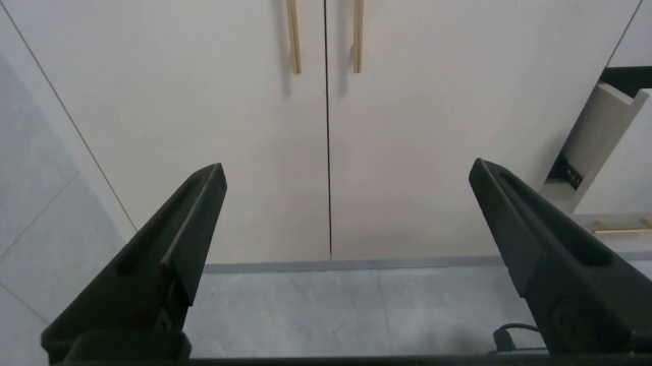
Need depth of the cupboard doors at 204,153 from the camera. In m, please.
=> 0.524
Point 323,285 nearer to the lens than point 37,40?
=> Nope.
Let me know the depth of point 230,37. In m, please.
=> 0.411
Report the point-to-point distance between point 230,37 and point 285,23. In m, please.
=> 0.072
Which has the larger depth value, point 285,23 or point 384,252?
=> point 384,252
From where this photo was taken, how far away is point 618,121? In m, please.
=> 0.459
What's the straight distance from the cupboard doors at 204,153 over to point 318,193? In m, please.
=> 0.204
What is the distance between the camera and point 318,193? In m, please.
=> 0.589
